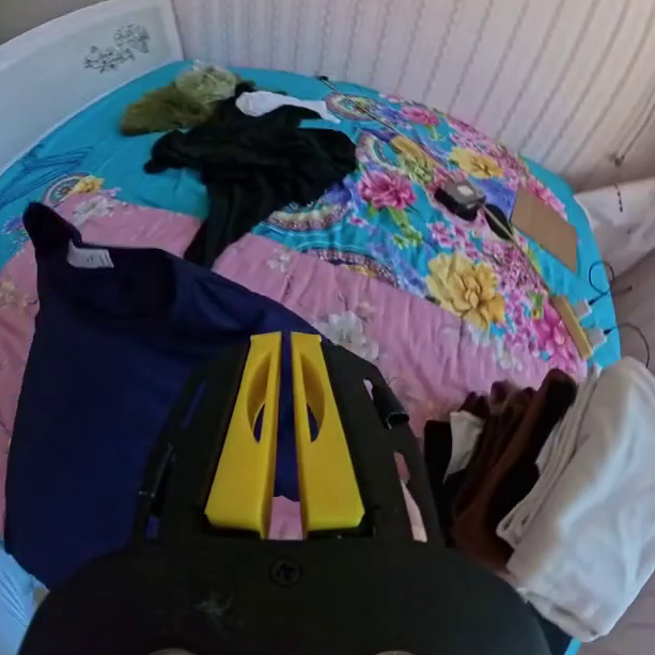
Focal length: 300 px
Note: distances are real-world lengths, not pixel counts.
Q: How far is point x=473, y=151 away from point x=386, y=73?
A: 52.9 cm
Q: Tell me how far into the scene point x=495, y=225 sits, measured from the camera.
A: 76.7 cm
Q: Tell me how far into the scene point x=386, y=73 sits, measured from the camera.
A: 103.0 cm
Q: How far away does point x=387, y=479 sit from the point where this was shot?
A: 6.6 cm
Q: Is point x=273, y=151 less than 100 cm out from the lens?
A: yep
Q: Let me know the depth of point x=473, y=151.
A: 95.7 cm
